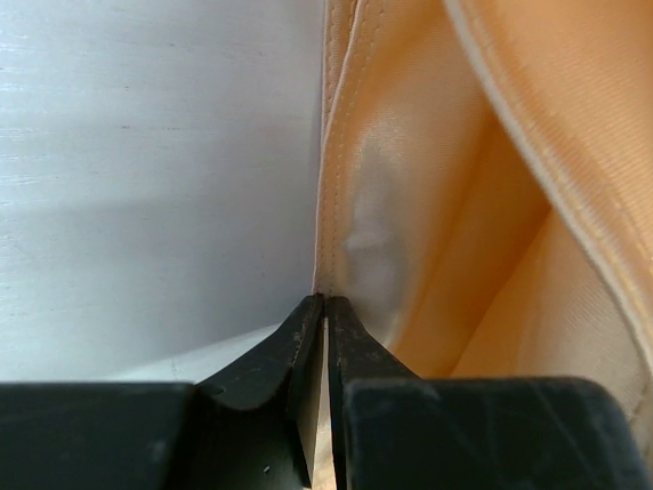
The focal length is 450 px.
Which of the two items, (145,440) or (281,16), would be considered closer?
(145,440)

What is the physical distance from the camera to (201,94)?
0.102m

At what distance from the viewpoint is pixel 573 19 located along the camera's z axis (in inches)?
3.87

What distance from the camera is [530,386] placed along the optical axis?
34 millimetres

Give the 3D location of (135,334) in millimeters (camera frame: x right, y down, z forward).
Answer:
(-53, 25, 125)

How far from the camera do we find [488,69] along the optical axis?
0.096m

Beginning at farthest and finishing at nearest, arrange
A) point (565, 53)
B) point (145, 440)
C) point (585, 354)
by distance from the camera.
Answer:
point (585, 354)
point (565, 53)
point (145, 440)

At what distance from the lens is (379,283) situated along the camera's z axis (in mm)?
140

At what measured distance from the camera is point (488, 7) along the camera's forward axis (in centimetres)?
9.3

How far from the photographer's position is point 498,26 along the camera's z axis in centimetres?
9.4

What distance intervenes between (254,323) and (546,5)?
4.48 inches

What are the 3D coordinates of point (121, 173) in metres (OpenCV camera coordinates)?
(-0.046, -0.016, 0.103)

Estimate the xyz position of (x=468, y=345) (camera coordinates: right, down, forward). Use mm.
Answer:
(51, 36, 159)

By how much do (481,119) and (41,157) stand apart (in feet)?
0.348

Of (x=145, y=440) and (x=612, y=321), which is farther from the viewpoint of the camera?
(x=612, y=321)

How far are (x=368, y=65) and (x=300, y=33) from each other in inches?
0.68

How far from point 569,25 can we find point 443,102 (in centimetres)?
3.2

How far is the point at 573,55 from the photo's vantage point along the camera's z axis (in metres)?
0.098

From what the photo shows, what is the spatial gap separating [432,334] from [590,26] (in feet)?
0.331

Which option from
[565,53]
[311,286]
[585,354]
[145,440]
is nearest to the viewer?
[145,440]

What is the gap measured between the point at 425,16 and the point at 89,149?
82 millimetres

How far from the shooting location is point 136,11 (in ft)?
0.292

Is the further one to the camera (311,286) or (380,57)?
(311,286)
